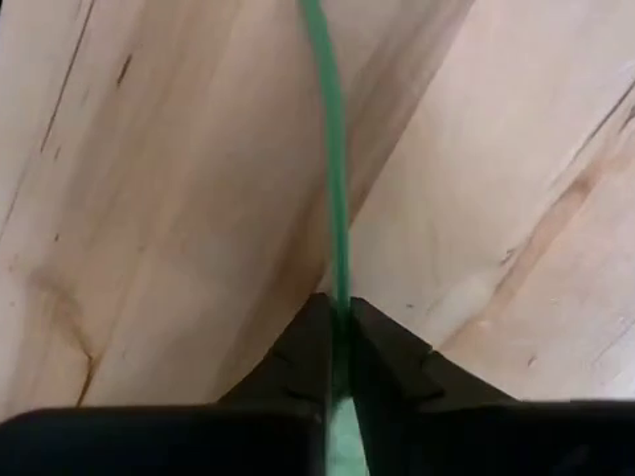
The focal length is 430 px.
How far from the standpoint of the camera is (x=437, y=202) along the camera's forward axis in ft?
0.33

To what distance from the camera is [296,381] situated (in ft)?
0.21

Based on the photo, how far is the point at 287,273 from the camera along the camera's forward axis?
4.30 inches

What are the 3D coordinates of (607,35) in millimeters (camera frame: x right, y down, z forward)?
(59, -41, 89)

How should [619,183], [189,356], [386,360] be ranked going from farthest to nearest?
[189,356] → [619,183] → [386,360]

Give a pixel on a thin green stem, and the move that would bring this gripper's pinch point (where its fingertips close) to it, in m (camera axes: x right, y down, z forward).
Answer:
(331,159), offset (-0.004, -0.037, -0.010)

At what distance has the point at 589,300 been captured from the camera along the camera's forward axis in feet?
0.35

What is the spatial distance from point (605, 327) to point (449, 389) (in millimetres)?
70

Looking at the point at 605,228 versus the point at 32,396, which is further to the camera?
the point at 32,396

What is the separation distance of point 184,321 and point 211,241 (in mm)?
25

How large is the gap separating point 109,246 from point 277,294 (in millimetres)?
46

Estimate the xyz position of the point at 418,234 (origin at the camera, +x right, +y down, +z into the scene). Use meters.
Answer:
(0.024, -0.001, 0.104)

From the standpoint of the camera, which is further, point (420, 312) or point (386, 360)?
point (420, 312)

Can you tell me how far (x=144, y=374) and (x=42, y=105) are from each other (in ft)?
0.25

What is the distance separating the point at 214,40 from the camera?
0.09 metres

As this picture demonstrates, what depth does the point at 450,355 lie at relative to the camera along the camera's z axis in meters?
0.11

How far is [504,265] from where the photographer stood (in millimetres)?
105

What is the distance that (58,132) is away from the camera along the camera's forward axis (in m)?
0.10
